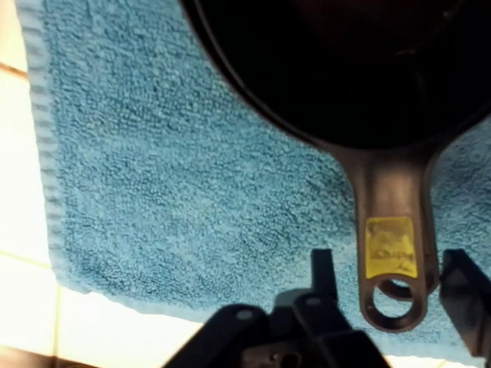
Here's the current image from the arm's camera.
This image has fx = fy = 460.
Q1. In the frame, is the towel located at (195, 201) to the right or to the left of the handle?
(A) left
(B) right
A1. A

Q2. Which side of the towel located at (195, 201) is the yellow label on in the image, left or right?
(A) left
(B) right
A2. B

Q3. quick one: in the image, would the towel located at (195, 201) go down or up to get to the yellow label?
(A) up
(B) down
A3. B

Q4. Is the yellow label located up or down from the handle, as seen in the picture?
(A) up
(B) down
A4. B

